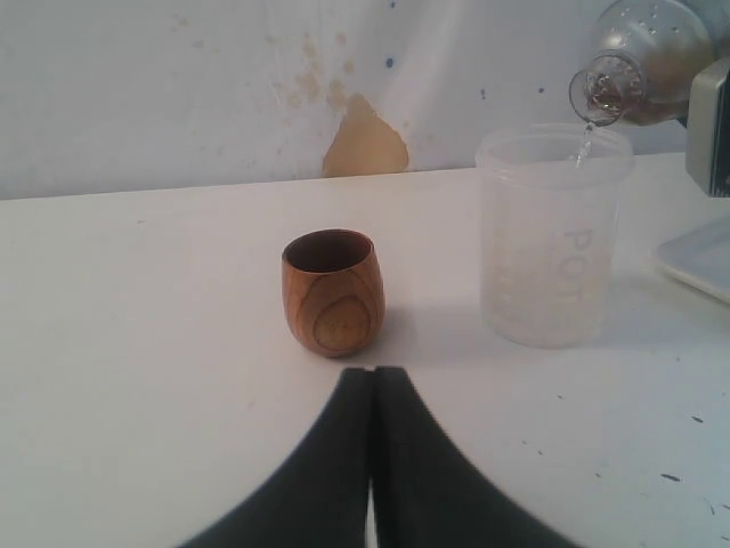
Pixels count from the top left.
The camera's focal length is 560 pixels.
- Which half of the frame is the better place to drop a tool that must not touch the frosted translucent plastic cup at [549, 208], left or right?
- Left.
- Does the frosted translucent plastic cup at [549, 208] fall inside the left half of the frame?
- No.
